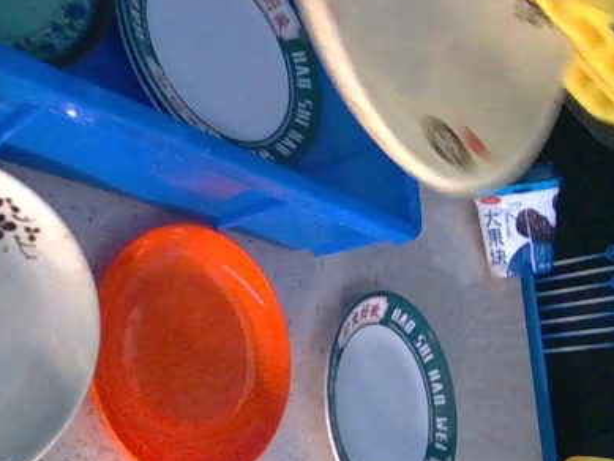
What's the z-distance of pixel (466, 177) from the camera? Use cm. No need to be exact. Answer in JSON.
=> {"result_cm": 17}
Pixel (275, 139) is further than pixel (217, 201) by how much? Use cm. No need to be exact. Answer in JSON.
=> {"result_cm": 8}
From pixel (466, 177), how far is pixel (46, 311)? Use cm. No need to be exact. Answer in JSON.
=> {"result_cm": 22}
